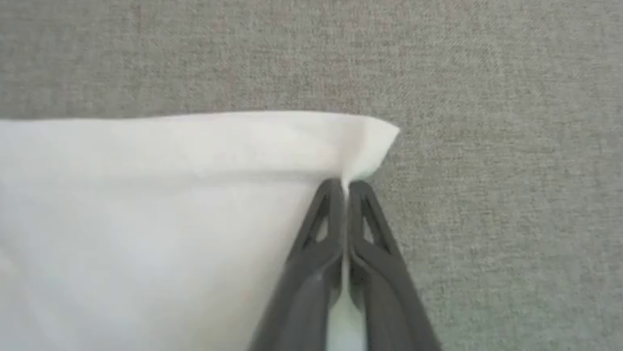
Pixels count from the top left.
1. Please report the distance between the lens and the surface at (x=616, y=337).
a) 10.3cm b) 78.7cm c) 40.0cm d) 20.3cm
a) 10.3cm
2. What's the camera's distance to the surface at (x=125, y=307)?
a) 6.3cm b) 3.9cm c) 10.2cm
c) 10.2cm
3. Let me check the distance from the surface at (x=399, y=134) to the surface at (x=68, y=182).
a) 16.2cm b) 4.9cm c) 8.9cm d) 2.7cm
c) 8.9cm
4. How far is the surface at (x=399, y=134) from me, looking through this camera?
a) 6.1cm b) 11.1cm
b) 11.1cm
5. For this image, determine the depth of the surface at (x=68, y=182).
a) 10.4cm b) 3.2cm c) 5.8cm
a) 10.4cm
